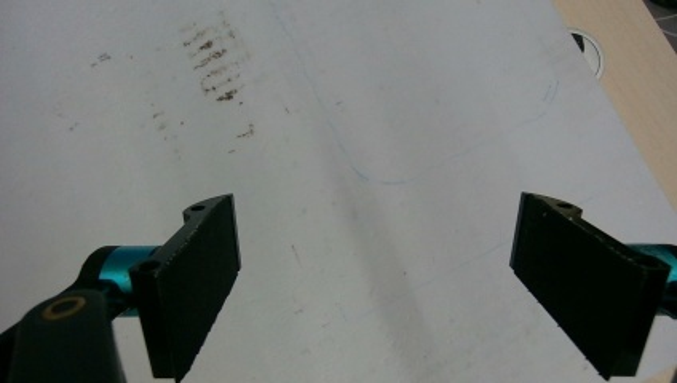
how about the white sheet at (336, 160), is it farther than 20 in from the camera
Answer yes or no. no
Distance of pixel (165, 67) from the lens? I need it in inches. roughly 10.6 in
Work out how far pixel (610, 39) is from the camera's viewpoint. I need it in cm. roughly 29.4 cm
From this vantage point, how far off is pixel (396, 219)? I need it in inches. roughly 10.0 in
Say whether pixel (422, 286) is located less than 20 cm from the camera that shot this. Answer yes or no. no
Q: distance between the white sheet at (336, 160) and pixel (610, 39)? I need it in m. roughly 0.260 m
